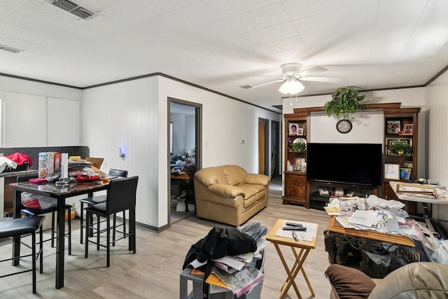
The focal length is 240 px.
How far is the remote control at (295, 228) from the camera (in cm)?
214.6
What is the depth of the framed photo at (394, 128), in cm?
469.1
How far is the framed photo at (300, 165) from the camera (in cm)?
545.7
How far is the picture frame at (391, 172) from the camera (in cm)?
453.5
